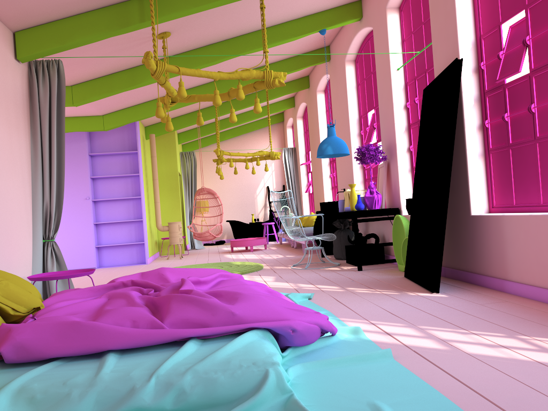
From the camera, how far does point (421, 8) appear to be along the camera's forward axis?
19.6 ft

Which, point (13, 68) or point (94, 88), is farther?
point (94, 88)

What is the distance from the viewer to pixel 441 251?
4485 millimetres

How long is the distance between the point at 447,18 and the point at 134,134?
691cm

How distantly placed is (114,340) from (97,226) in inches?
317

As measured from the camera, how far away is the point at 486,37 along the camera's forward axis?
4.69 m

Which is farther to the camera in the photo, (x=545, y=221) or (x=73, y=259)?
(x=73, y=259)

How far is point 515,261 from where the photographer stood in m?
4.15

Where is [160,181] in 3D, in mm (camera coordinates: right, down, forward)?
(-2853, -752, 11962)

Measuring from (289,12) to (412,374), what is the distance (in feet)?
19.5

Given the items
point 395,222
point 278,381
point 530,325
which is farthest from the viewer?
point 395,222

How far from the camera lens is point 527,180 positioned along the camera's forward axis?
13.9 feet

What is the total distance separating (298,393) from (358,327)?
43.5 inches

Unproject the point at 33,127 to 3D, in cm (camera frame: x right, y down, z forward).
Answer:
(-264, -91, 520)

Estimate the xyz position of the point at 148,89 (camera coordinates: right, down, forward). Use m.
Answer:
(-2.20, -2.13, 8.32)

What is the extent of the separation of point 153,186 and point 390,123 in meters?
5.82

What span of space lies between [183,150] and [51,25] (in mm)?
10164

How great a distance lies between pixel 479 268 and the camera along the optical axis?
15.5 feet

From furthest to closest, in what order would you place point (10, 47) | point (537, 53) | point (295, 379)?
1. point (10, 47)
2. point (537, 53)
3. point (295, 379)

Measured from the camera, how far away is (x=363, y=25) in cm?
749

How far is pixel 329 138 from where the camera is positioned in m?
7.36

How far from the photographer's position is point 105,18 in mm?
5019

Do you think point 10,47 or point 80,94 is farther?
point 80,94
